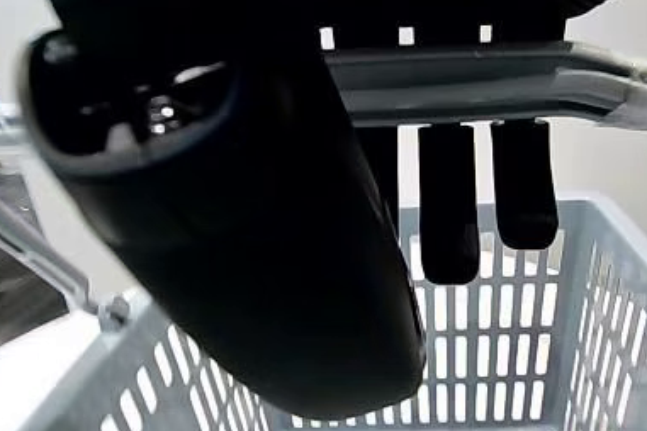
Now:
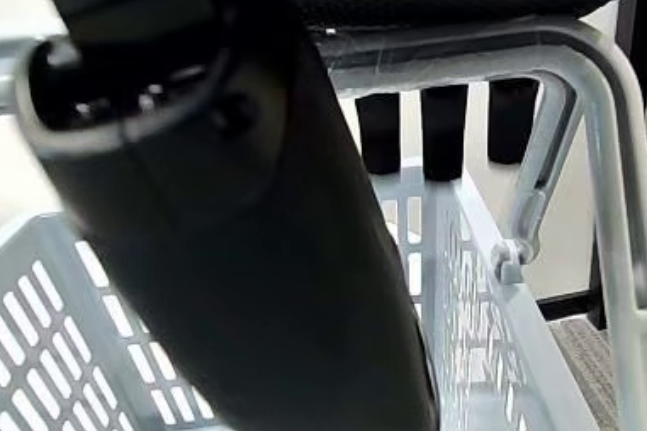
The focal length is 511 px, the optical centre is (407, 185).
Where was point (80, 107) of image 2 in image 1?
on the gripper
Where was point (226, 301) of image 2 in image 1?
on the gripper
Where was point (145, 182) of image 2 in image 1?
on the gripper
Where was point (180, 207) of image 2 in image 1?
on the gripper
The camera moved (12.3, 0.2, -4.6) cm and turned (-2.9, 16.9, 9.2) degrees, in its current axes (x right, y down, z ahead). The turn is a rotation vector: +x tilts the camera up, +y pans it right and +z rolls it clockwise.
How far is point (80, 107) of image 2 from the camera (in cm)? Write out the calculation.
Same point in image 1: it moves with the camera, so can't triangulate
Estimated depth ≈ 5.3 cm
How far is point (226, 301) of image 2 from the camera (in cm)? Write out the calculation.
Same point in image 1: it moves with the camera, so can't triangulate
Estimated depth ≈ 6.0 cm
